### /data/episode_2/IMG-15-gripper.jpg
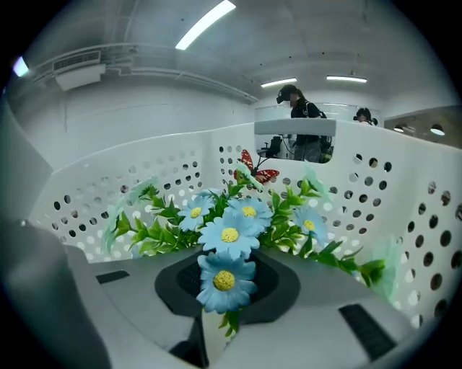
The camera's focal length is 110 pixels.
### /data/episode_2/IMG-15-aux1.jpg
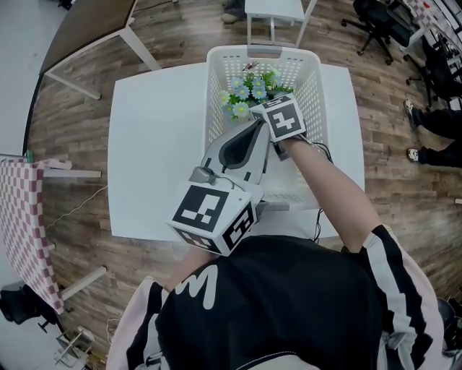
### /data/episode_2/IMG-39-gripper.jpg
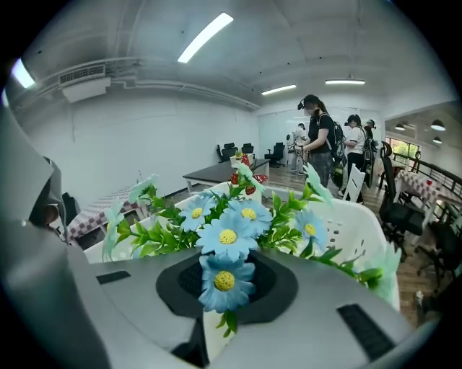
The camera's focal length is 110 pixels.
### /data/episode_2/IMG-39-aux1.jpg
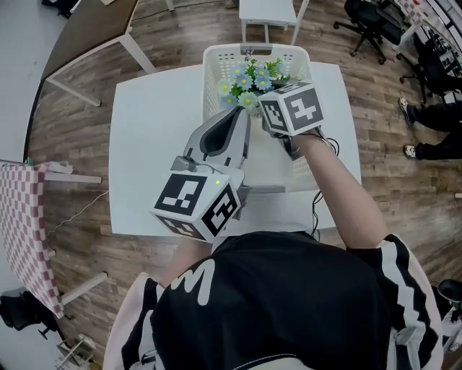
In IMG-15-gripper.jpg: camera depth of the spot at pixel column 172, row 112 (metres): 2.25
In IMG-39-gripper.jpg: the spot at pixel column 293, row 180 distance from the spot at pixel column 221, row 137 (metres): 2.74
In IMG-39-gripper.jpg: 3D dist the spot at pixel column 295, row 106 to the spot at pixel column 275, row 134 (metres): 1.49
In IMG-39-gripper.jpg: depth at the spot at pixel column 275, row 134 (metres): 4.46
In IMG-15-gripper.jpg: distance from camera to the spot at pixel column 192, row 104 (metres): 2.55
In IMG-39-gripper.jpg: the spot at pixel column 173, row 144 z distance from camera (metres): 2.55
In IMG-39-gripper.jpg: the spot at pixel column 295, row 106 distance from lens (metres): 3.47
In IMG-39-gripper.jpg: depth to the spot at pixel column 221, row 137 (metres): 3.62
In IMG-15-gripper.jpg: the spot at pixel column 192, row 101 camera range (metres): 2.52
